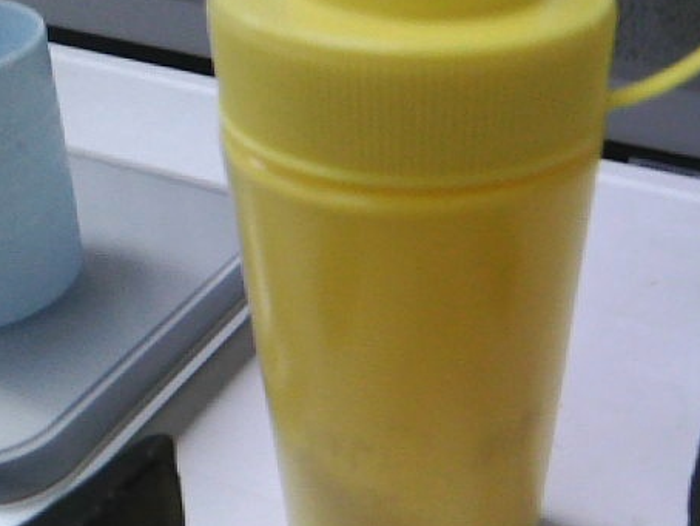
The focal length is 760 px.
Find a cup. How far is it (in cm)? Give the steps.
Pixel: (14, 238)
Edge pixels: (14, 3), (14, 321)
Apparent size = 321 − 3 = 318 px
Real size ≈ 9.4 cm
Depth = focal length × real size / apparent size = 760 × 9.4 / 318 = 22.5 cm
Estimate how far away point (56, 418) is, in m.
0.212
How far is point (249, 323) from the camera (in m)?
0.296
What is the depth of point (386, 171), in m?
0.103
